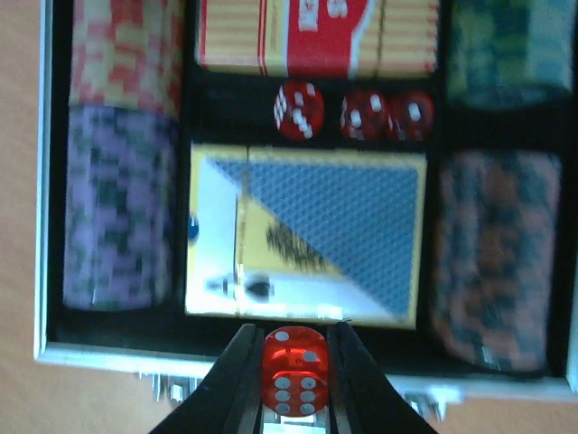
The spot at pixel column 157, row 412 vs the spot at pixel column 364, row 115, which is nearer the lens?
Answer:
spot at pixel column 364, row 115
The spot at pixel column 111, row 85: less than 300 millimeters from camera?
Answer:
Yes
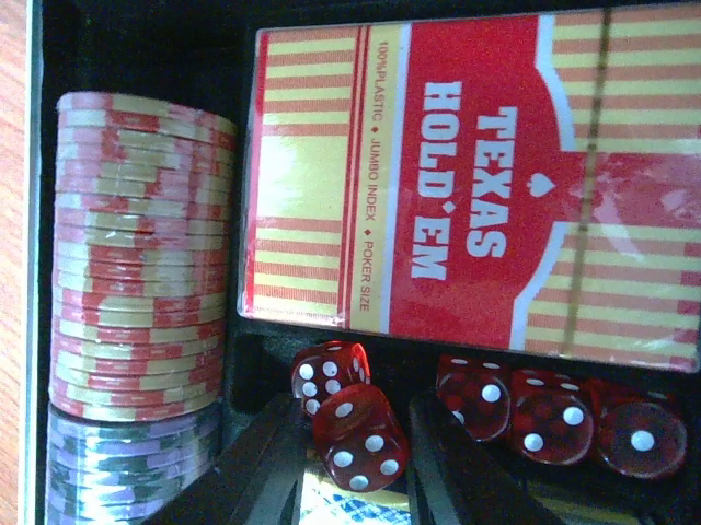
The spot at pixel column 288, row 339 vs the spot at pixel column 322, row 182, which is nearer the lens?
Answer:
spot at pixel column 322, row 182
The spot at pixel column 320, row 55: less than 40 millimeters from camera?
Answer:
No
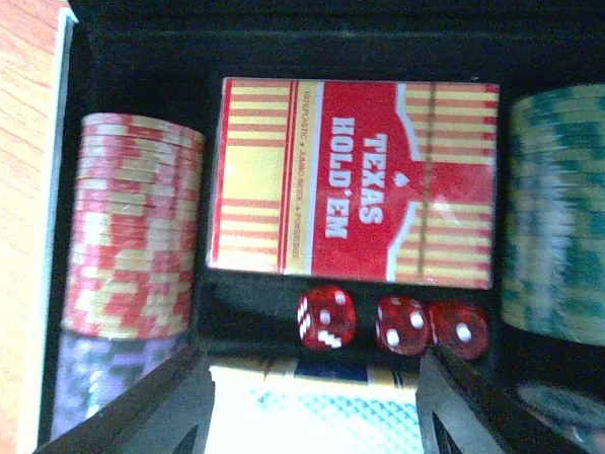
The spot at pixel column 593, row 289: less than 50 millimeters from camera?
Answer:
No
